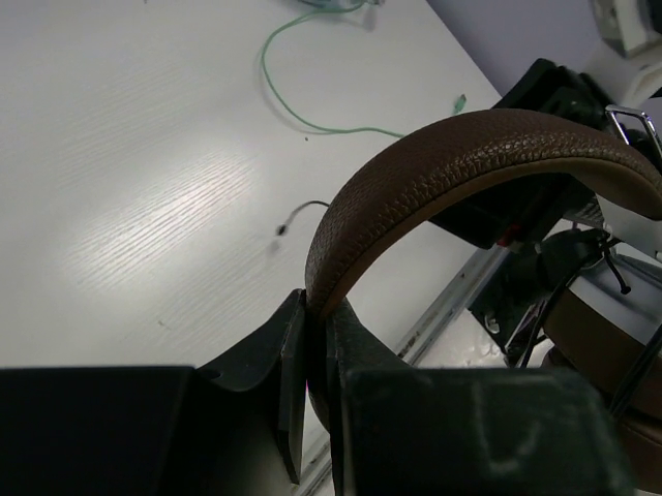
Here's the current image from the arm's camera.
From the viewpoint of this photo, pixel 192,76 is 47 cm away.
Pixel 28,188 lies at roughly 36 cm from the camera.
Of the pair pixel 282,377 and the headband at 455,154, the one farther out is the headband at 455,154.
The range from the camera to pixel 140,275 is 38 cm.
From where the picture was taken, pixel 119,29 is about 44 cm away.
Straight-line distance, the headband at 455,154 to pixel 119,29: 49 cm.
